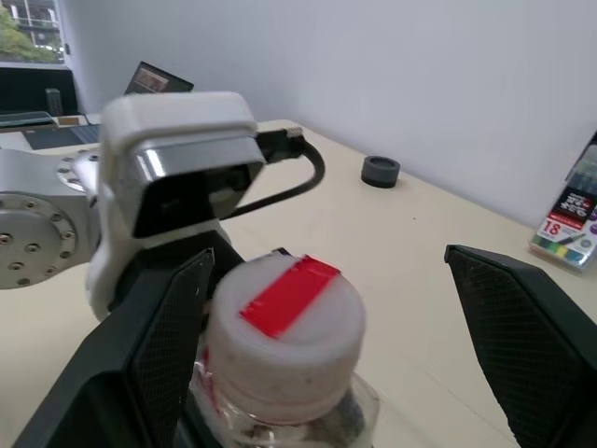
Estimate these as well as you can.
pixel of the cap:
284,313
